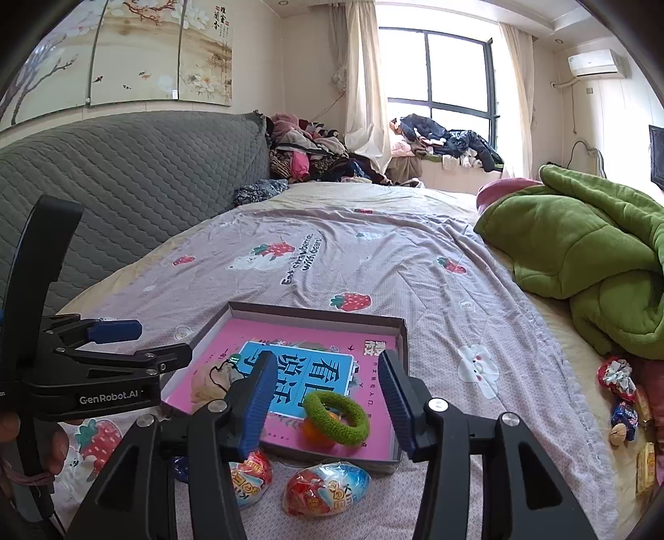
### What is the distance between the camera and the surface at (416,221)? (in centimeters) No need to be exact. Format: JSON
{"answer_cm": 81}

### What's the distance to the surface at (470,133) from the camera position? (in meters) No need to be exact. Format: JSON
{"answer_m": 2.17}

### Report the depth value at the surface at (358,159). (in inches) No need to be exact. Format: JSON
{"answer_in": 81}

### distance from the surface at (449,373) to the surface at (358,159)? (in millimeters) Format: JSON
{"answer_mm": 2182}

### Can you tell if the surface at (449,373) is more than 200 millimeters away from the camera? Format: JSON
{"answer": true}

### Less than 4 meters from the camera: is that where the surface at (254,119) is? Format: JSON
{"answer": true}

